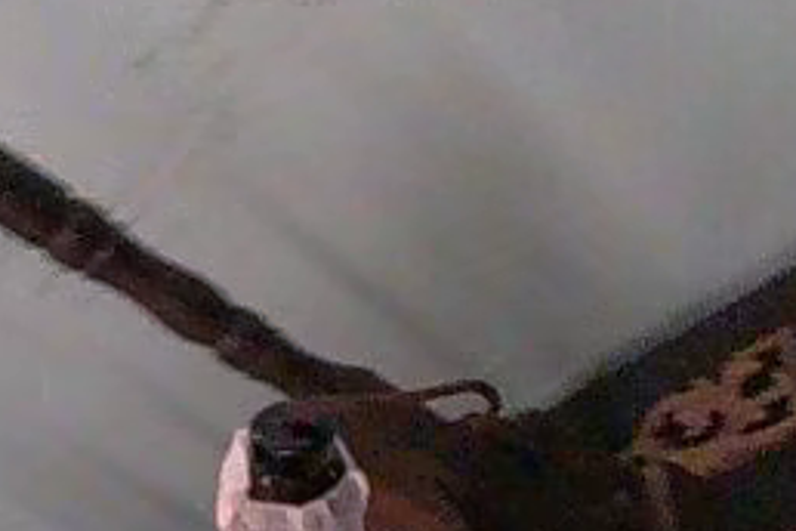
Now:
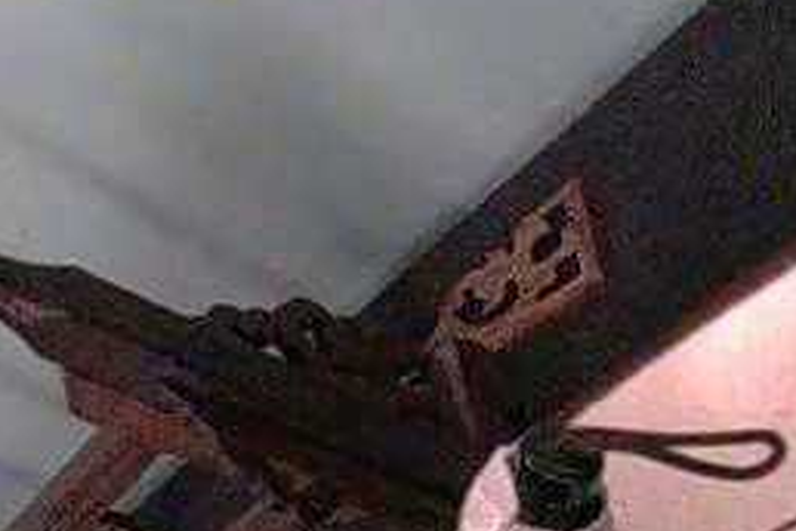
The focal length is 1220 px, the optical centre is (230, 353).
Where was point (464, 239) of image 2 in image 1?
[664, 363]
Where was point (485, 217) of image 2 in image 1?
[687, 346]
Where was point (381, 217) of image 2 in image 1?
[585, 329]
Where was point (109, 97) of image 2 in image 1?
[360, 192]
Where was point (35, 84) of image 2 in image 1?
[295, 173]
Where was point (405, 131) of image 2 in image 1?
[627, 256]
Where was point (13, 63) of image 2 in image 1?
[280, 151]
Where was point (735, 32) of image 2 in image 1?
out of view
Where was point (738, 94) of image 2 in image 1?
out of view
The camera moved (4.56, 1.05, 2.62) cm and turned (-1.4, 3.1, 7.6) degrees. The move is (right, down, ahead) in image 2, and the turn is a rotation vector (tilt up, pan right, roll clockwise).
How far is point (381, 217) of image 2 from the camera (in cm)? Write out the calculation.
Same point in image 1: (585, 329)
Lens distortion: small
With the camera's turn undone = (585, 329) rotated by (1.4, -3.1, -7.6) degrees = (507, 258)
Disparity in x = 507 - 381 = 126 px
Pixels from centre = 507 - 230 = 277 px
Depth = (focal length · move right - pixels from centre · move ahead) / disparity = (1220 · 4.56 - 277 · 2.62) / 126 = (5563.2 - 725.74) / 126 = 4837.46 / 126 = 38.4 cm
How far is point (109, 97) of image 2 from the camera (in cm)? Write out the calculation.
Same point in image 1: (360, 192)
Lens distortion: small
With the camera's turn undone = (360, 192) rotated by (1.4, -3.1, -7.6) degrees = (270, 151)
Disparity in x = 270 - 109 = 161 px
Pixels from centre = 270 - 230 = 40 px
Depth = (focal length · move right - pixels from centre · move ahead) / disparity = (1220 · 4.56 - 40 · 2.62) / 161 = (5563.2 - 104.8) / 161 = 5458.4 / 161 = 33.9 cm
